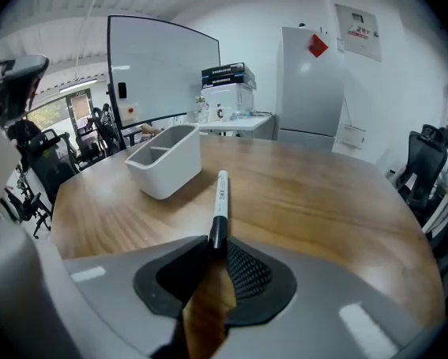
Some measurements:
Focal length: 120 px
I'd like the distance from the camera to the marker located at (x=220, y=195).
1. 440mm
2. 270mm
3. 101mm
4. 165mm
4.

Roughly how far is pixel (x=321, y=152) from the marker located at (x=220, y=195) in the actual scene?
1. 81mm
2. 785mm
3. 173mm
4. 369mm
4.

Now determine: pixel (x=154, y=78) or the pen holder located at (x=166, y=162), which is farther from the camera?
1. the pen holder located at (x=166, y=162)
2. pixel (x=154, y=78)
2.

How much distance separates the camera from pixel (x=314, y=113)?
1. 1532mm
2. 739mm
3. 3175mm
2.

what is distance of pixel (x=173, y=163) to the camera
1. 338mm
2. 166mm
2.

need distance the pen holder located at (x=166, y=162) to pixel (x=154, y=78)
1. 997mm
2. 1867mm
1.

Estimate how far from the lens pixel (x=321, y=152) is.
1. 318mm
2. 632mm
1.

